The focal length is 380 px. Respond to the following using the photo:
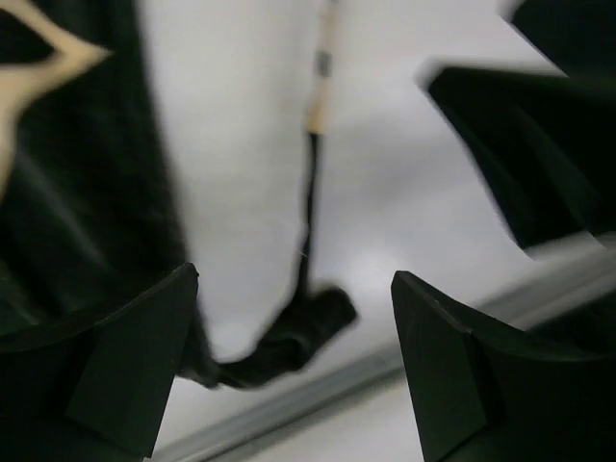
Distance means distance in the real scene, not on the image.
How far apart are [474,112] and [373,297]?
9.99 inches

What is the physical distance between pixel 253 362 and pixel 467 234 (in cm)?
24.6

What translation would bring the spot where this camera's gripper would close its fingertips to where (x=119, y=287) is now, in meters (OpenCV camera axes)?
(-0.115, 0.019, 0.092)

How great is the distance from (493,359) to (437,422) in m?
0.038

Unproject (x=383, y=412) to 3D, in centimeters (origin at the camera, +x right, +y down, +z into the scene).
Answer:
(8.0, 18.7, 38.7)

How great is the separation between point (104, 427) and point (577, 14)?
0.770 feet

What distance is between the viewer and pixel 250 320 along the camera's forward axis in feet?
1.068

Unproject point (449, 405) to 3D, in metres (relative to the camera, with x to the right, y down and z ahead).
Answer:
(0.033, 0.041, 0.087)

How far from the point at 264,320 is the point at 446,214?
8.08 inches

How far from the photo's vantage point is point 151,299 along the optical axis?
109mm

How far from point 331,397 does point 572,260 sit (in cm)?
31.4

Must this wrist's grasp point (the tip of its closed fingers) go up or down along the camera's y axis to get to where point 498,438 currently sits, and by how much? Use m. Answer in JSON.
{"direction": "down", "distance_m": 0.021}

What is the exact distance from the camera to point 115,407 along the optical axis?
0.090 m

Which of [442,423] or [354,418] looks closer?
[442,423]

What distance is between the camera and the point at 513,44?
323 millimetres

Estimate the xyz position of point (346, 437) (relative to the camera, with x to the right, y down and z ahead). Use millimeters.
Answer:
(40, 210, 380)

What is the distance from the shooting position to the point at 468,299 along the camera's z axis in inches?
15.63

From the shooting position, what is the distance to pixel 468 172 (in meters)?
0.368

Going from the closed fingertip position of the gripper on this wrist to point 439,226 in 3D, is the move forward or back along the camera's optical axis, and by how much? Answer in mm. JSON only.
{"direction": "forward", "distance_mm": 224}

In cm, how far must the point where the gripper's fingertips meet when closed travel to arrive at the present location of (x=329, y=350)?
24.1

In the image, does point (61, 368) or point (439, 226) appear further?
point (439, 226)

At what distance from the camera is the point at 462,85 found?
0.456 ft

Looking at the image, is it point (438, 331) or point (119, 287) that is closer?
point (438, 331)

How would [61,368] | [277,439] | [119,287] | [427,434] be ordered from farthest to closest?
[277,439], [119,287], [427,434], [61,368]

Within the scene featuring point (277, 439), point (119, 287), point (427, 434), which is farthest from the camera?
point (277, 439)

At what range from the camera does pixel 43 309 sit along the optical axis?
0.770 ft

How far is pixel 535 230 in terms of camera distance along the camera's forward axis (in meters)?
0.144
